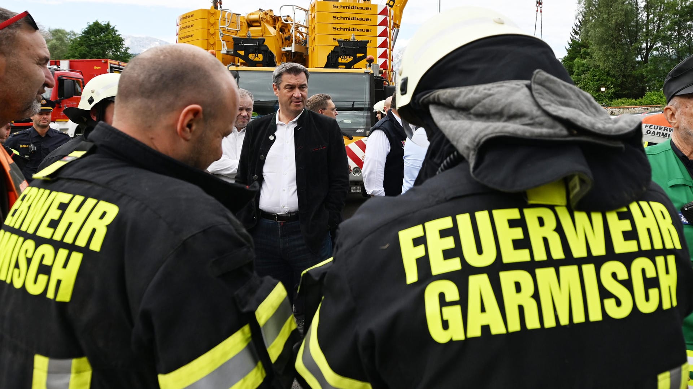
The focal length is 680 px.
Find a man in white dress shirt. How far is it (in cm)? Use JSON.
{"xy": [385, 156], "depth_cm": 496.3}
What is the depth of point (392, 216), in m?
2.217
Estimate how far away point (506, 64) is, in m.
2.254
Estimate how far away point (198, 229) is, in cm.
225.7
